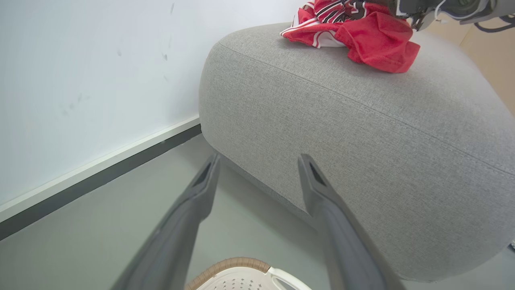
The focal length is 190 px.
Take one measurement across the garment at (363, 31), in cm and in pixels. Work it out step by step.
Actual span ≈ 19.4 cm
Endpoints: (298, 10), (418, 49)
Span in pixels = sqrt((418 - 298)^2 + (49 - 10)^2) = 126 px
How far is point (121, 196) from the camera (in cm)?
41.4
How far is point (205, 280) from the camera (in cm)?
22.5
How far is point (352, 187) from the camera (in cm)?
26.6
